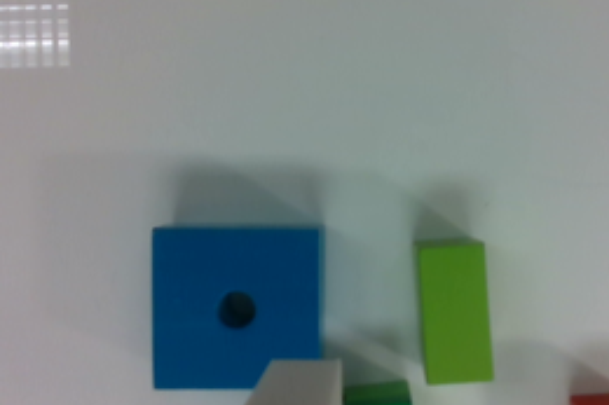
Input: Is a leftward move in the image the correct choice for getting from the blue block at (209, 268) to the green block at (457, 331)?
[A] no [B] yes
Output: A
Input: If the photo were flipped upside down, which of the green block at (457, 331) or the blue block at (209, 268) would end up nearer the top edge?
[A] the green block [B] the blue block
Output: A
Input: If the arm must stay on the far side of the green block at (457, 331) from the blue block at (209, 268), which side of the green block at (457, 331) should it be on, left or right?
[A] right [B] left
Output: A
